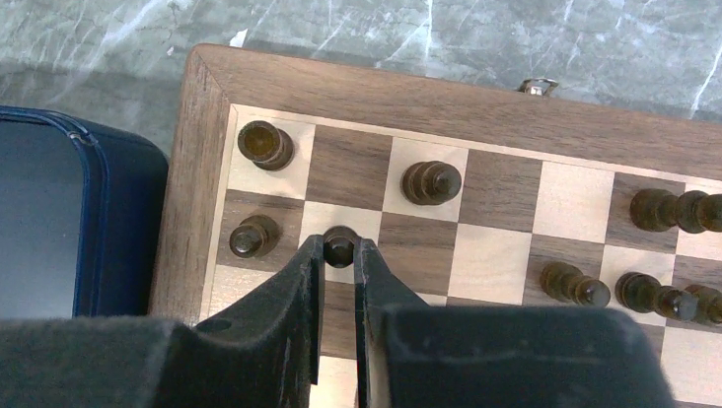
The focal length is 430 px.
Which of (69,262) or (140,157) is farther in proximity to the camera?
(69,262)

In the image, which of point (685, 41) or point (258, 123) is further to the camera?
point (685, 41)

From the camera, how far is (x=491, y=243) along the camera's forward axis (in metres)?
0.172

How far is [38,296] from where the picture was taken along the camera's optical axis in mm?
186

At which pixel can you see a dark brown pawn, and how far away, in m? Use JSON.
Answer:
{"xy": [338, 240], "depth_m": 0.146}

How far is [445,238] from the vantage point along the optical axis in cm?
17.1

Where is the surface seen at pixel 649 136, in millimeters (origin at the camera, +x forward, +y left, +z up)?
(174, -118, 28)

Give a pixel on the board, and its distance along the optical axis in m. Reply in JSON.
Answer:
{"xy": [486, 110], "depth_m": 0.170}

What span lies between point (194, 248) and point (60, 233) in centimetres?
7.0

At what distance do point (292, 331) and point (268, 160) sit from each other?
0.239ft

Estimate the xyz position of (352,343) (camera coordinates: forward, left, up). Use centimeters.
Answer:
(17.0, 0.3, -5.5)

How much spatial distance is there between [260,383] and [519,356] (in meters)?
0.037

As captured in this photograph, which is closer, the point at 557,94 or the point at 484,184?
the point at 484,184

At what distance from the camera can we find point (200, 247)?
0.166 metres

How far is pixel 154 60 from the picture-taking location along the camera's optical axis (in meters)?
0.188

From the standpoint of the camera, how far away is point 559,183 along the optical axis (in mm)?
173

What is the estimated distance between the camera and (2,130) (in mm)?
183

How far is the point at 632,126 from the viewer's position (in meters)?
0.173

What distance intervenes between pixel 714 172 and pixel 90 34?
0.274 m
